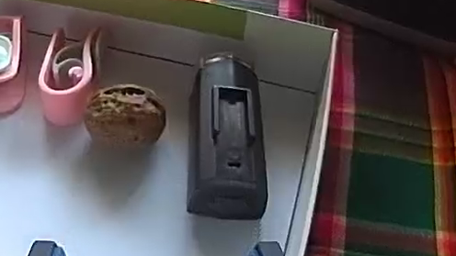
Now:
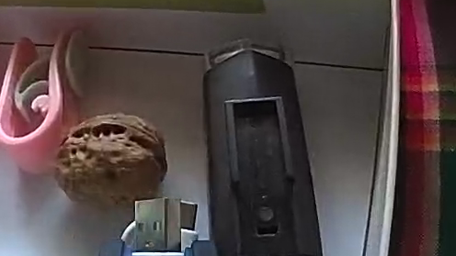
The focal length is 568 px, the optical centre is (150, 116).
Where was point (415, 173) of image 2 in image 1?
[333, 160]
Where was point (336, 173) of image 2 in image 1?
[278, 150]
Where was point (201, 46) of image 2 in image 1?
[193, 58]
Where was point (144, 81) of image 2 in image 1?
[146, 75]
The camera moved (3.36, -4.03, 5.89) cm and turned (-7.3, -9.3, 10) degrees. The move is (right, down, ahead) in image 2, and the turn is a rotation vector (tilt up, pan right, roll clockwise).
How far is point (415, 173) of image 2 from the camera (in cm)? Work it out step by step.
In image 1: (333, 160)
Lens distortion: too large to triangulate
Estimated depth ≈ 14.2 cm
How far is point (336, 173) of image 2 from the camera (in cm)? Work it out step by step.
In image 1: (278, 150)
Lens distortion: too large to triangulate
Estimated depth ≈ 14.6 cm
